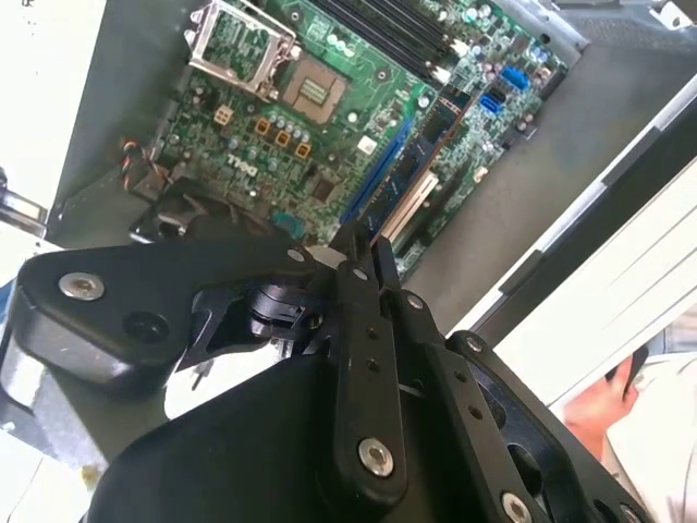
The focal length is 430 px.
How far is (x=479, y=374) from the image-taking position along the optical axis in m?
0.11

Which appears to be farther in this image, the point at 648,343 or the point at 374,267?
the point at 648,343

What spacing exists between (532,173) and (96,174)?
295 millimetres

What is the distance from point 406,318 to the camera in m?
0.11

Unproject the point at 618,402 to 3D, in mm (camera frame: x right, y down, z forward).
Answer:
(477, 250, 752)

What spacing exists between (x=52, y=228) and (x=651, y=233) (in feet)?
1.63

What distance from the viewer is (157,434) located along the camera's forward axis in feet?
0.19

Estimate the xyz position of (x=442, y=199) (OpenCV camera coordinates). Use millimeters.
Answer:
(83, -53, 374)

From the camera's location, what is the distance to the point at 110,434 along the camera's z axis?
0.203ft

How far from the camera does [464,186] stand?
372 mm

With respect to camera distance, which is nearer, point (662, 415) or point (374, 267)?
point (374, 267)

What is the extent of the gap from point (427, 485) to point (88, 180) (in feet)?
0.89

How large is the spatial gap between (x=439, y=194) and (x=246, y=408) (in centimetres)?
32.7

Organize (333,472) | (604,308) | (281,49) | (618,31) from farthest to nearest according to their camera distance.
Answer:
(604,308) → (281,49) → (618,31) → (333,472)

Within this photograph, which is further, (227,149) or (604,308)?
(604,308)

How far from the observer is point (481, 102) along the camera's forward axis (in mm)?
330

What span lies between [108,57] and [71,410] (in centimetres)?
20.4

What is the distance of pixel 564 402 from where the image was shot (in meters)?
0.54

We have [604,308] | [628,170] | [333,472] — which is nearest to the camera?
[333,472]

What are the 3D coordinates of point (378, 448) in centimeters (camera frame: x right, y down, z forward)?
(0.5, 2.8, 6.4)

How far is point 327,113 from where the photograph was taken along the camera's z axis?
1.118 feet

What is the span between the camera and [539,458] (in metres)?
0.09

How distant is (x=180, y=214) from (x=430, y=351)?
9.15 inches
